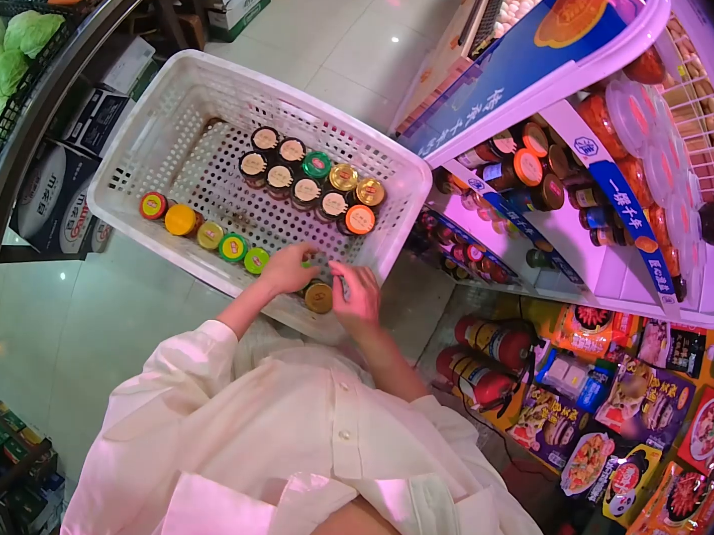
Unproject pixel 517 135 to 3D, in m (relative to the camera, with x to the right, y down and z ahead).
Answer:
(0.287, -0.226, 0.451)

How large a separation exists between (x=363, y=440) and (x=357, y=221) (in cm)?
50.7

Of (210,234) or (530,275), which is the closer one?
(210,234)

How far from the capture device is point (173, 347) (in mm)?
309

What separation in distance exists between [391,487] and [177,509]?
13.8cm

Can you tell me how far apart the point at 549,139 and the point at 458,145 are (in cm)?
21.0

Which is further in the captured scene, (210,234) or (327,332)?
(210,234)

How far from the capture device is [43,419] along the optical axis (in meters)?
0.929

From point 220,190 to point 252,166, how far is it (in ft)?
0.585

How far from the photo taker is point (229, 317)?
0.369 m

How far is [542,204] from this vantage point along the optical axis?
498 mm

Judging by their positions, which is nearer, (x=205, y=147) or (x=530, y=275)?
(x=205, y=147)

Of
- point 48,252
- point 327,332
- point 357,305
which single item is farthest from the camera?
point 48,252

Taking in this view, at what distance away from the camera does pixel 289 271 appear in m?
0.435

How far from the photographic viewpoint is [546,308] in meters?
1.008

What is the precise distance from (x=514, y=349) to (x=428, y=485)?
86.7 centimetres

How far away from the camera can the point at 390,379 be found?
0.452 meters

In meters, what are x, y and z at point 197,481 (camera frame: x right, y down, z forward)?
(-0.091, 0.130, 0.133)

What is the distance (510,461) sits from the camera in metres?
1.084

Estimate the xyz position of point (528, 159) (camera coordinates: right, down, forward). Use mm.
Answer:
(302, -183, 451)

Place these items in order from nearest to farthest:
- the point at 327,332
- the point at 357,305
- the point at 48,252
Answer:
the point at 357,305, the point at 327,332, the point at 48,252

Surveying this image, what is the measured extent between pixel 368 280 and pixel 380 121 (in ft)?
3.491

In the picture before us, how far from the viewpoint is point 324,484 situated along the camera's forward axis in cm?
15.9
